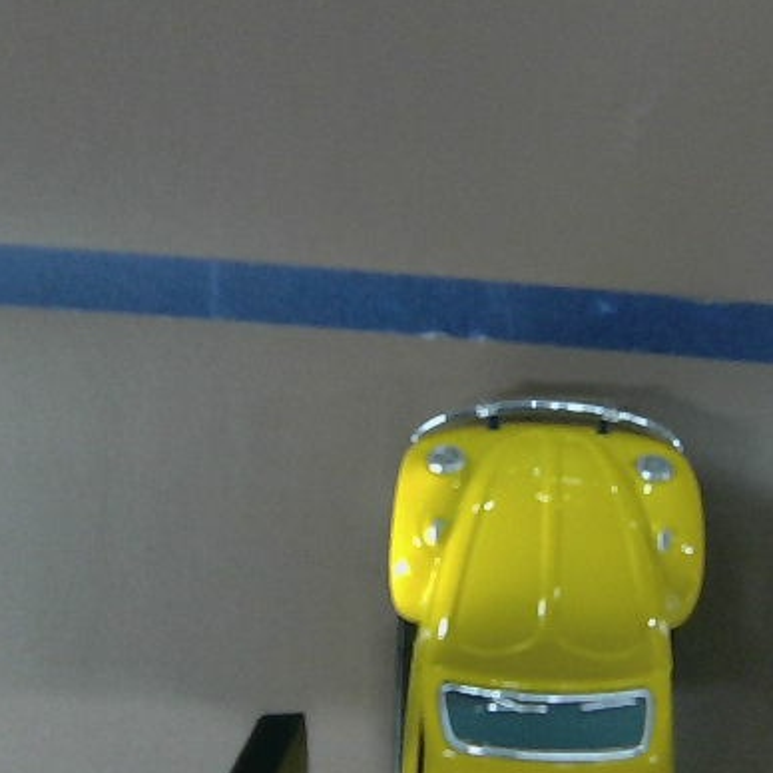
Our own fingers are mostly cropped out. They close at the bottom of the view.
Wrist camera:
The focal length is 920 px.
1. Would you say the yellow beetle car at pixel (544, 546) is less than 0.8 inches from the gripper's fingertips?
No.
